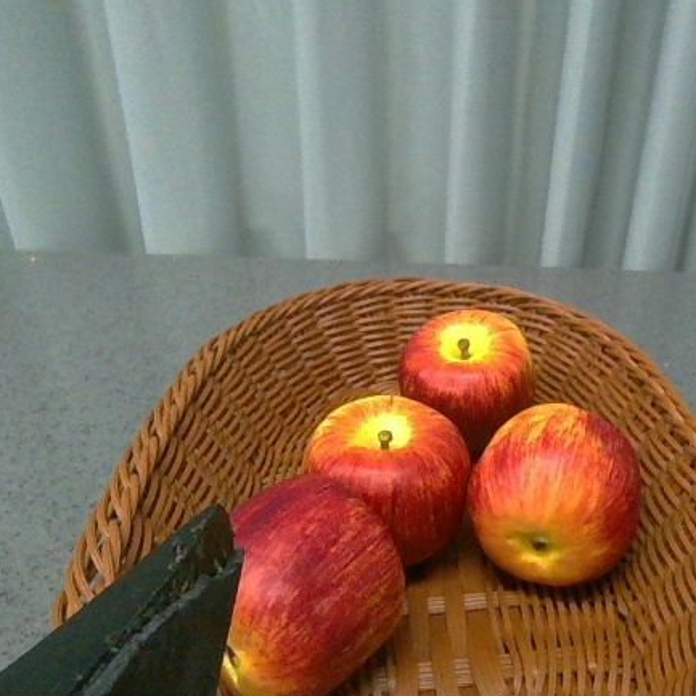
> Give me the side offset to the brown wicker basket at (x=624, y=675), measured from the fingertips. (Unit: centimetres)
right 6.1
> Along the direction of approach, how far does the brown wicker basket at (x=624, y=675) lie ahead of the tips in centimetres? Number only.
6.8
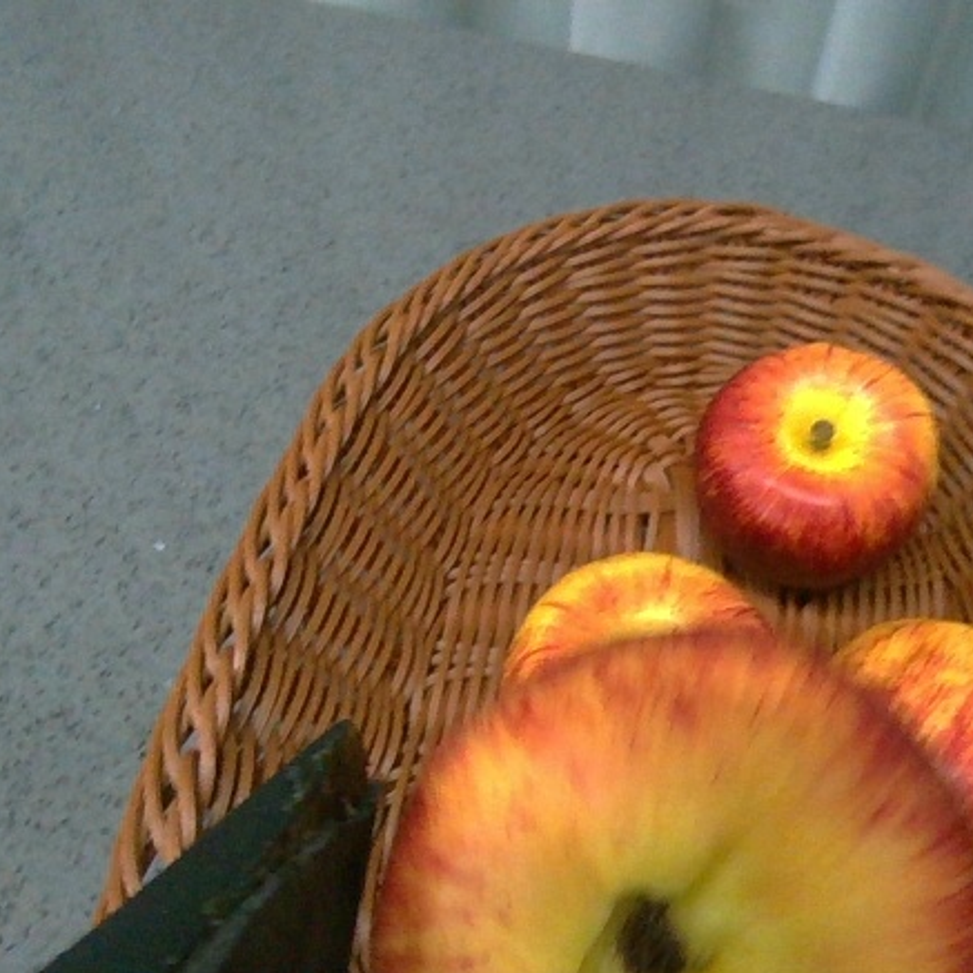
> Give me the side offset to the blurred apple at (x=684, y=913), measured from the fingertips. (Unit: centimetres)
left 0.3
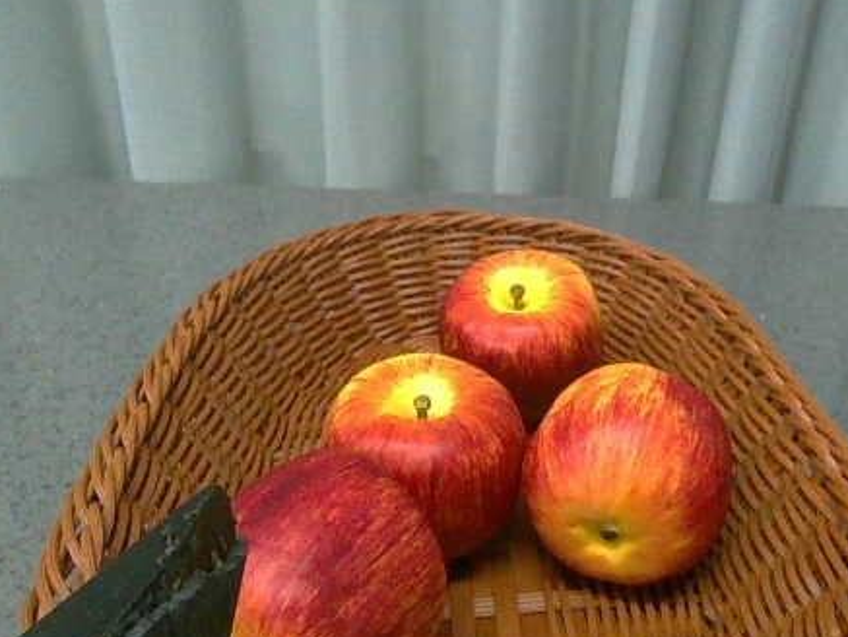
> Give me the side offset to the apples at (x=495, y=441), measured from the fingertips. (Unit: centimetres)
left 0.2
